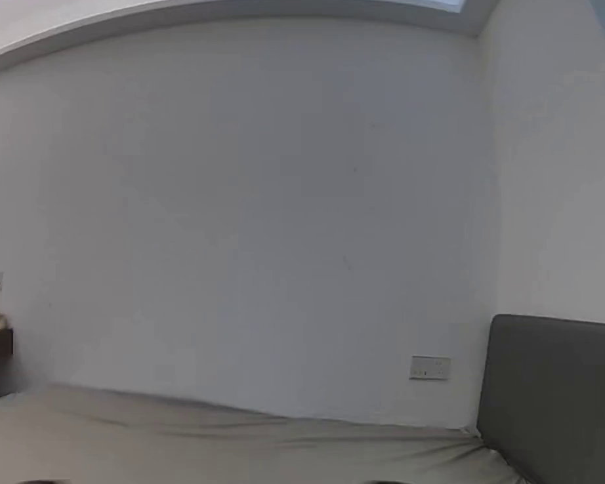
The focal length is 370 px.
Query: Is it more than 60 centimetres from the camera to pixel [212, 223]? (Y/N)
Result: Y
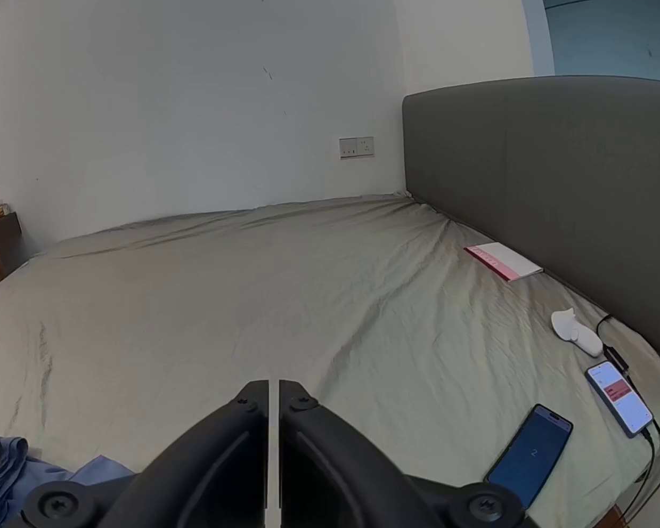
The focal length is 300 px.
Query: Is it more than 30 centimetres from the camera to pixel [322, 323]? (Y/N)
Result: Y
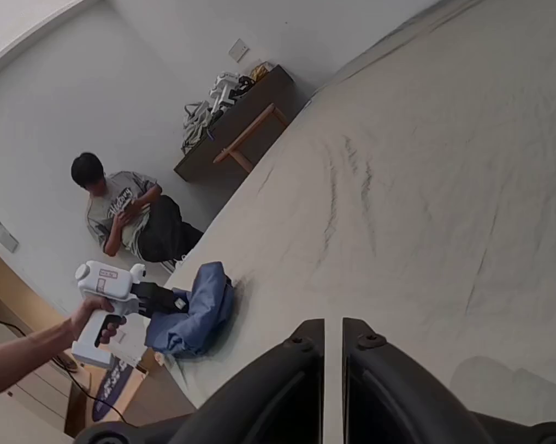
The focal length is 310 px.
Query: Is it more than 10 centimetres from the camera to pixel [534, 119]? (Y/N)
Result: Y
